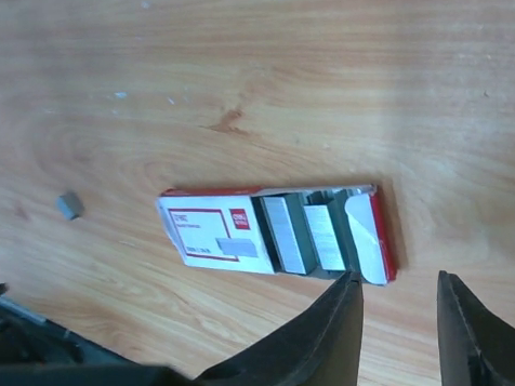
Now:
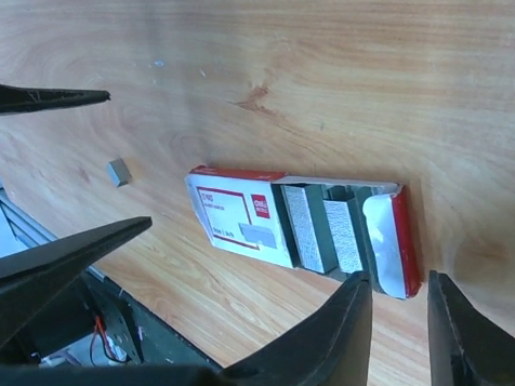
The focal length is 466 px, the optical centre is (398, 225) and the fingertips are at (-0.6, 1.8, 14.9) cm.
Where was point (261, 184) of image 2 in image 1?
[240, 198]
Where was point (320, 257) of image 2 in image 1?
[302, 260]
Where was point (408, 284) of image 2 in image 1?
[388, 272]
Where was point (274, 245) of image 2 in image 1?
[255, 255]
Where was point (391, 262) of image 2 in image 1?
[372, 254]
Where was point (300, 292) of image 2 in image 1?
[278, 299]
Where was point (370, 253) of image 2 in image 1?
[351, 248]
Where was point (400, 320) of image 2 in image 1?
[379, 308]
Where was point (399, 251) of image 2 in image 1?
[379, 243]
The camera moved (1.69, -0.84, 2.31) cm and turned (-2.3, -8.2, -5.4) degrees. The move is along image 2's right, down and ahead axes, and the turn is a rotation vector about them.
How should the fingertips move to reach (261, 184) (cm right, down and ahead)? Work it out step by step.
Same point in image 1: (240, 198)
Lens distortion: small
Without the rotation = (240, 198) rotated by (2.3, 8.2, 5.4) degrees = (315, 169)
Shift in x = 315 - 261 = 54 px
Pixels from centre = 315 - 398 = -83 px
Depth = (focal length * move right - pixels from centre * move ahead) / shift = (466 * 1.69 - (-83) * 2.31) / 54 = (787.54 - (-191.73)) / 54 = 979.27 / 54 = 18.1 cm
Right of the camera = (x - centre x) * depth / focal length = (261 - 398) * 18.1 / 466 = -5.3 cm
Down from the camera = (y - centre y) * depth / focal length = (184 - 225) * 18.1 / 466 = -1.6 cm
Offset = (right, down, depth) - fingertips = (-5.3, -1.6, 18.1) - (-0.6, 1.8, 14.9) = (-4.7, -3.4, 3.2) cm
Would the fingertips close on that exact spot? no
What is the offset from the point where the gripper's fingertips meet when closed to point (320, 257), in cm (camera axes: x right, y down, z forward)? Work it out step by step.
Same point in image 1: (302, 260)
Lens distortion: small
Without the rotation = (302, 260) rotated by (2.3, 8.2, 5.4) degrees = (368, 235)
Shift in x = 368 - 320 = 48 px
Pixels from centre = 368 - 398 = -30 px
Depth = (focal length * move right - pixels from centre * move ahead) / shift = (466 * 1.69 - (-30) * 2.31) / 48 = (787.54 - (-69.3)) / 48 = 856.84 / 48 = 17.9 cm
Right of the camera = (x - centre x) * depth / focal length = (320 - 398) * 17.9 / 466 = -3.0 cm
Down from the camera = (y - centre y) * depth / focal length = (257 - 225) * 17.9 / 466 = 1.2 cm
Offset = (right, down, depth) - fingertips = (-3.0, 1.2, 17.9) - (-0.6, 1.8, 14.9) = (-2.4, -0.6, 3.0) cm
Would the fingertips close on that exact spot? no
